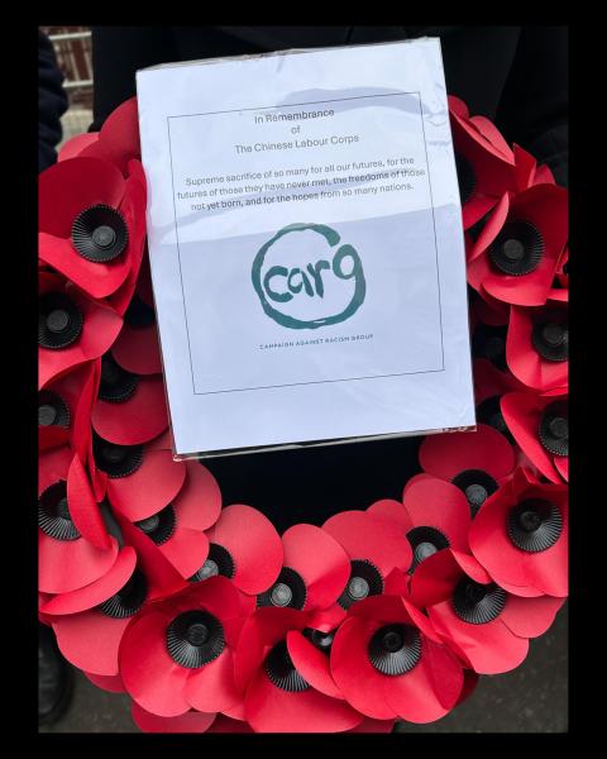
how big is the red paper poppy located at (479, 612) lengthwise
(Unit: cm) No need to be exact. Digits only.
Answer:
10
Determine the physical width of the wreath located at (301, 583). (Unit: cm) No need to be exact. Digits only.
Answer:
38
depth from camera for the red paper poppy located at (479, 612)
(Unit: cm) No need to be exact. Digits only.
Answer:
78
